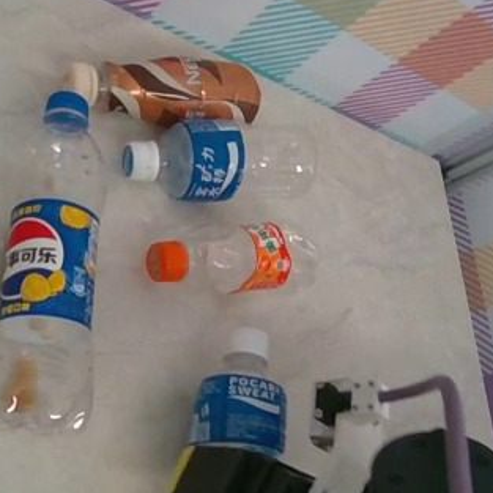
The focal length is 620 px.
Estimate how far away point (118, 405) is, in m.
0.432
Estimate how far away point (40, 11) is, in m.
0.487
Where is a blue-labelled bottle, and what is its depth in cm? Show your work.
Pixel: (238, 402)
Edges: (201, 383), (285, 395)
Size in pixels = √((285 - 201)² + (395 - 383)²) = 85 px
Actual size ≈ 5.9 cm
Depth = focal length × actual size / size in pixels = 620 × 5.9 / 85 = 43.0 cm
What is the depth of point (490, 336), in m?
0.825
